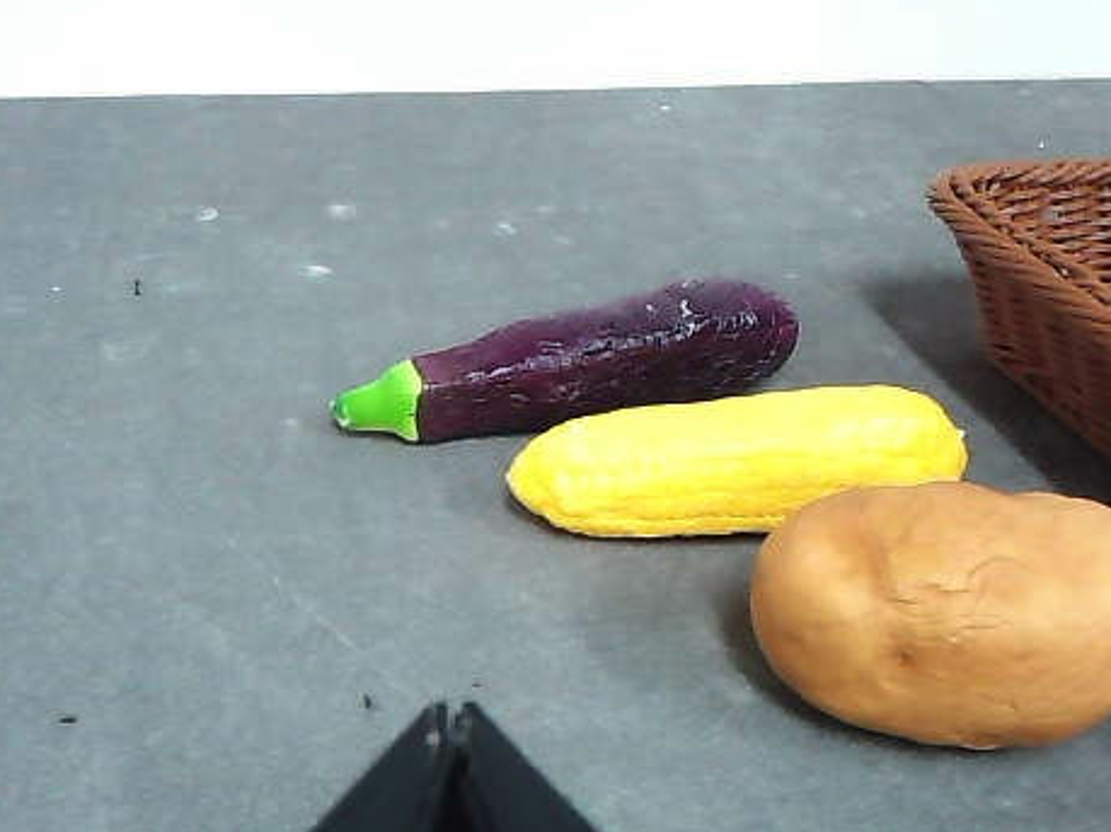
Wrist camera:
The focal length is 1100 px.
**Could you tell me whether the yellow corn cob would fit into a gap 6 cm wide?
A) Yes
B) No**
A

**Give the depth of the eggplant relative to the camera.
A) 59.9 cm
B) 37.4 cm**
B

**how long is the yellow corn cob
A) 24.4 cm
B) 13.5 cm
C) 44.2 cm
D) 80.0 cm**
B

